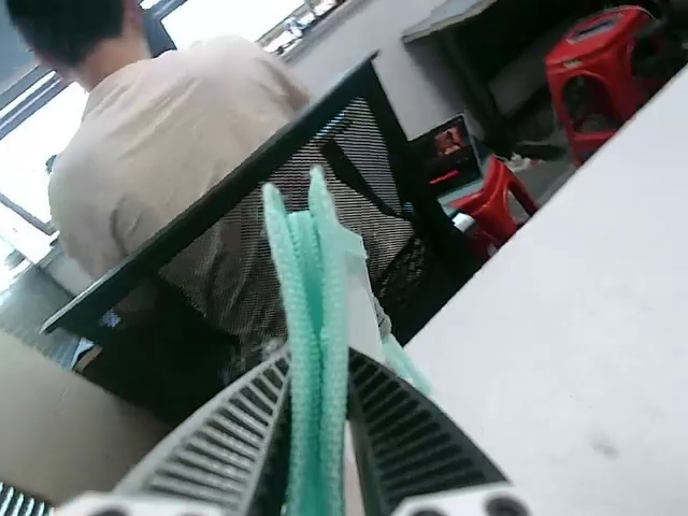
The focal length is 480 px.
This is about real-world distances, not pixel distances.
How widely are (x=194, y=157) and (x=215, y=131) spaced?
5.1 centimetres

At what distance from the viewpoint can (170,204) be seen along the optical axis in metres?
0.689

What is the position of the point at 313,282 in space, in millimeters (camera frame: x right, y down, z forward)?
(-8, 6, 121)

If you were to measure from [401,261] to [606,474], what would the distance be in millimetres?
536

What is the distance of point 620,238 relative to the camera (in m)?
0.415

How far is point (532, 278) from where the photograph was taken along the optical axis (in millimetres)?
441

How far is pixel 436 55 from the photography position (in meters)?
2.126

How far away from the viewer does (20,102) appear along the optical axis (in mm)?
1656

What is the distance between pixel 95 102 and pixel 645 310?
724 mm

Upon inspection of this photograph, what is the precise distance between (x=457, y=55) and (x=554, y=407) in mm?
1936

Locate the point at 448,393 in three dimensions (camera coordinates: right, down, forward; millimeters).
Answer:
(82, 109, 388)

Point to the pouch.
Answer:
(315, 269)

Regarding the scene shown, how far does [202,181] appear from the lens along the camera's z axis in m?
0.699

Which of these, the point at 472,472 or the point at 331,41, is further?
the point at 331,41

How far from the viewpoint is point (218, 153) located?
71.2 cm

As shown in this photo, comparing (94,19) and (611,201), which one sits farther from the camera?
(94,19)

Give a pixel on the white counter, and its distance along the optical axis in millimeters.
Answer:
[581,321], 368 millimeters

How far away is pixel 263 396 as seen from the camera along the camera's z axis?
0.102 metres

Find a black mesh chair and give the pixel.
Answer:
[215, 246]
